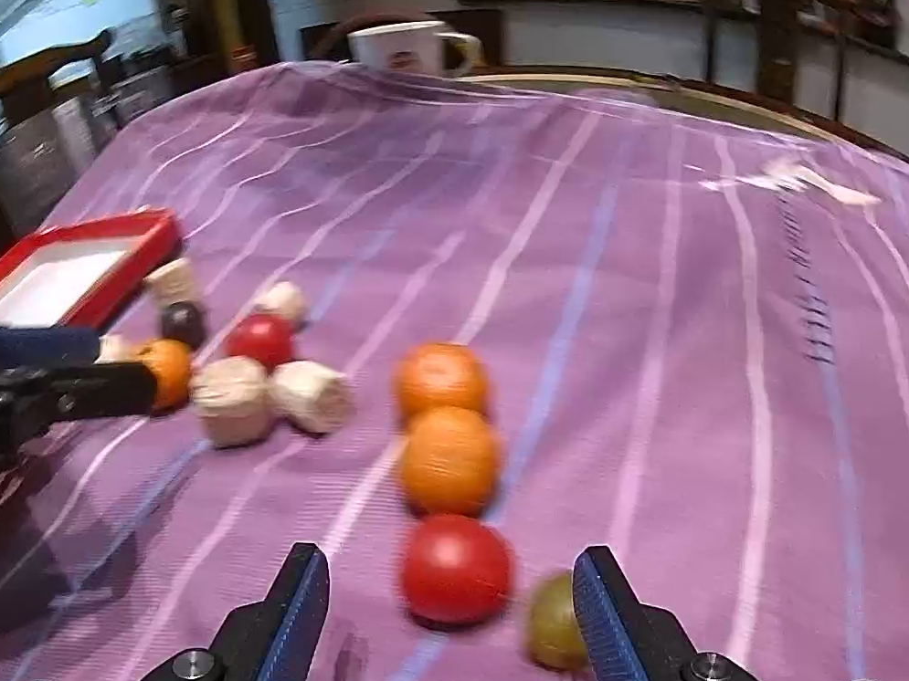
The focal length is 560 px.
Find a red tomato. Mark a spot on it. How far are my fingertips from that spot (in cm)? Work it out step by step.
Where the fingertips would meet: pixel (453, 562), depth ≈ 12.9 cm
Red tomato: pixel (455, 570), depth ≈ 14.5 cm
Ahead = object depth - fingertip depth = 14.5 - 12.9 = 1.6 cm
Right of the fingertips ≈ 0.1 cm
Down from the fingertips ≈ 0.7 cm
Total distance = sqrt(ahead^2 + right^2 + down^2) = sqrt(1.6^2 + 0.1^2 + 0.7^2) = 1.7 cm
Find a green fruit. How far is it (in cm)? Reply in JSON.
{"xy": [554, 634], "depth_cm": 13.6}
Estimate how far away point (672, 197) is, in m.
0.344
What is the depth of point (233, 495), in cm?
19.8
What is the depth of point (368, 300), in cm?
28.2
